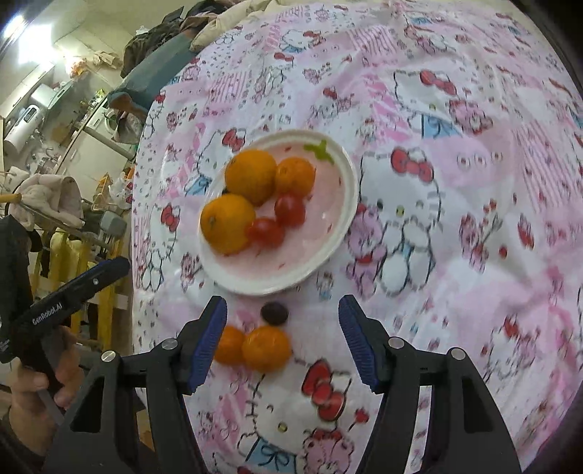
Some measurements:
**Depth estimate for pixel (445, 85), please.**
The camera is 17.2 cm from pixel (445, 85).

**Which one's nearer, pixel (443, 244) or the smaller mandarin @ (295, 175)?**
Pixel (443, 244) is nearer.

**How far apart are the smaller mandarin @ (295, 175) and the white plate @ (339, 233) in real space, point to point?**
~7.7 cm

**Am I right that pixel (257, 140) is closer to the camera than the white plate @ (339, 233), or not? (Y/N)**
N.

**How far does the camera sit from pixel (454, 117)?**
About 16.4 cm.

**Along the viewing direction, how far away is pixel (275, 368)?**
About 16.6 cm.

